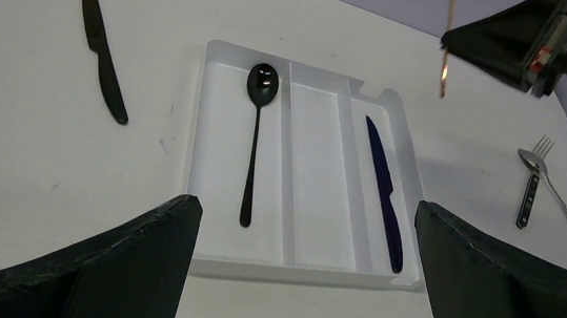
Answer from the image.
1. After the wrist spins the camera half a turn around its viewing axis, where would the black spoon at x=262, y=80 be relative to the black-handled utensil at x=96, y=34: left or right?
left
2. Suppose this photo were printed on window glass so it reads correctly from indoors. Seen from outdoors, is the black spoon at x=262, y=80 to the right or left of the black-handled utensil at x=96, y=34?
left
